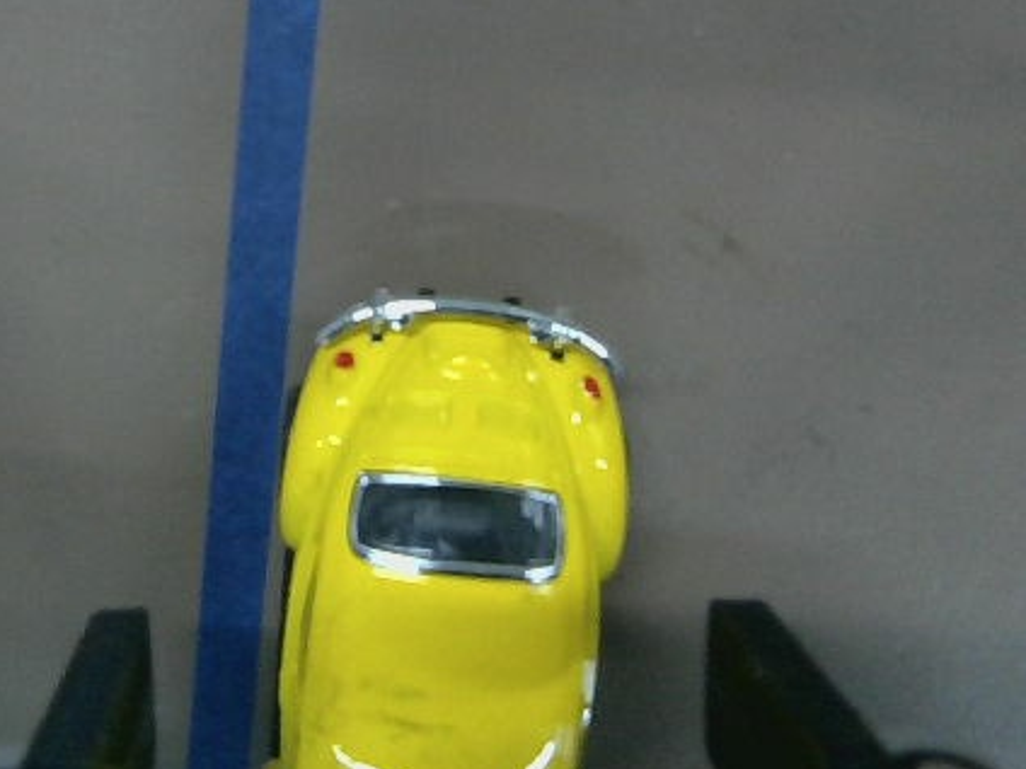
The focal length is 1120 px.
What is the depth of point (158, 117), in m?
0.163
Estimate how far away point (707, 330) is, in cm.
16.2
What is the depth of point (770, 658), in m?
0.132
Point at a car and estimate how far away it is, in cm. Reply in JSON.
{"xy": [451, 506], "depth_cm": 13.8}
